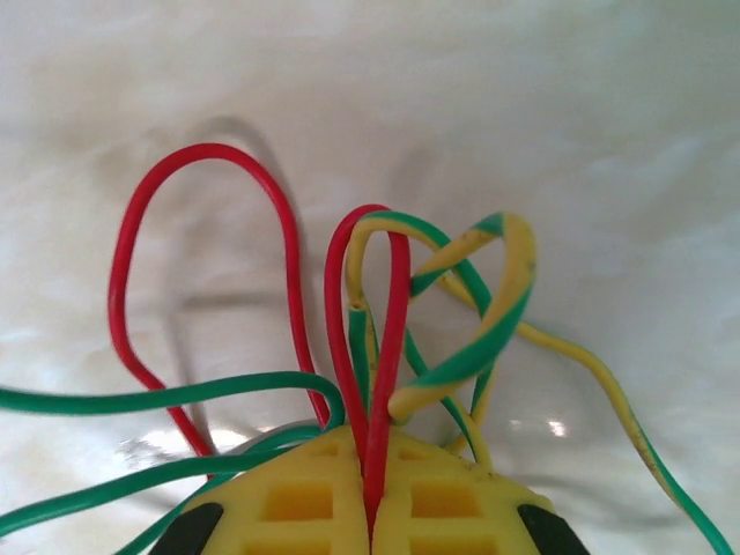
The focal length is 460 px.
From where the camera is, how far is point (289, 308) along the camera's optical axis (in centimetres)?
9.8

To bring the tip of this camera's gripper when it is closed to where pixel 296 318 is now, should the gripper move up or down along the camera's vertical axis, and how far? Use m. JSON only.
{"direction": "up", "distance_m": 0.028}

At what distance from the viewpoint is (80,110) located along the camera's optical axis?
9.4cm

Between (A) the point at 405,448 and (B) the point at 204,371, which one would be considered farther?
(B) the point at 204,371

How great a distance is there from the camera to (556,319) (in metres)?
0.097

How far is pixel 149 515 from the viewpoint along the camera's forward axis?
0.111m

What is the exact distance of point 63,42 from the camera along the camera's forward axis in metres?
0.092

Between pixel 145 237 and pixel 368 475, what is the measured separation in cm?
7.0

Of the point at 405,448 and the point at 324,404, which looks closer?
the point at 405,448

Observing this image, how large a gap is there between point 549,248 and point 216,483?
0.297 feet

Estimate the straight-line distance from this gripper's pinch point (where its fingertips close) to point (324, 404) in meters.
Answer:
0.017

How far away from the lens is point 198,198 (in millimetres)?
96

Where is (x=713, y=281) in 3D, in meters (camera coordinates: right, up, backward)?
(0.072, 0.000, -0.094)

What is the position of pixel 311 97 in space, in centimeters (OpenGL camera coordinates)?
(-1.2, 3.7, -9.2)

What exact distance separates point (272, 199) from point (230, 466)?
58 millimetres

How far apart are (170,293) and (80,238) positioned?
23 mm

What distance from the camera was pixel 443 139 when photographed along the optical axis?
3.61 inches

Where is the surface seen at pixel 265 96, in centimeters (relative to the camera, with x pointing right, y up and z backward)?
(-2.1, 3.8, -9.2)

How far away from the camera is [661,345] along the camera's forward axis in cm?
9.7

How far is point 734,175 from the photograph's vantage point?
90 millimetres

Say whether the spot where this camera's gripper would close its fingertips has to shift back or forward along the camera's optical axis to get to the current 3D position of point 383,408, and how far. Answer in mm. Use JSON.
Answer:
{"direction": "back", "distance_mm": 28}

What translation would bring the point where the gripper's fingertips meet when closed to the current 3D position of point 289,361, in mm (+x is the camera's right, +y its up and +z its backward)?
(-19, 18, -9)

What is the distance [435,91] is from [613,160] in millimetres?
38

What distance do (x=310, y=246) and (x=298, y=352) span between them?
2.3 cm
